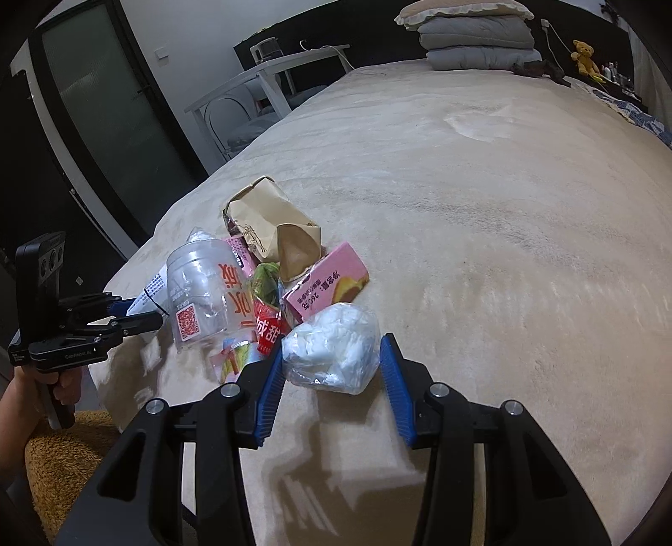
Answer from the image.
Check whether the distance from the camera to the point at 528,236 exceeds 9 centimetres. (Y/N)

Y.

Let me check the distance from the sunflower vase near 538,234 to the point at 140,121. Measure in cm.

No sunflower vase in this image.

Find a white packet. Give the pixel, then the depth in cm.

154,290, 20 centimetres

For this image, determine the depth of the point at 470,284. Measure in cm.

17 centimetres.

